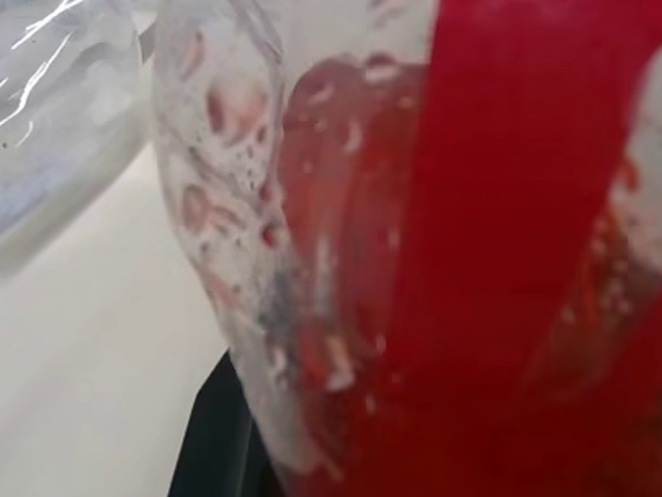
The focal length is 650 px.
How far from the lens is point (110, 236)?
0.194m

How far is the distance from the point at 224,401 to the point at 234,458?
1.0 centimetres

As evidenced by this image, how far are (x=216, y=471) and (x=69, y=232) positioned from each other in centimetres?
14.8

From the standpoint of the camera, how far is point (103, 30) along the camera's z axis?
0.642ft

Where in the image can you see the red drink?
(532, 299)

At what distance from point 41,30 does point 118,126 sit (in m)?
0.056

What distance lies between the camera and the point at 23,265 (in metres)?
0.188

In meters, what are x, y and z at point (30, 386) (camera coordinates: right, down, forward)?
(-0.071, 0.032, 0.158)

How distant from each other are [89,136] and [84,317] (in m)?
0.062

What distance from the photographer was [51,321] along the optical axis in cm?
17.2

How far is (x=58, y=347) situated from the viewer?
16.6 cm

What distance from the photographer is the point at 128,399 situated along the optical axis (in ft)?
0.502

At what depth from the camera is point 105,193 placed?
0.686ft

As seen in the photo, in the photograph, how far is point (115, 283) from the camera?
7.10 inches

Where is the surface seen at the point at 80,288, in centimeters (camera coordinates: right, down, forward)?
(-6.8, 1.1, 18.0)
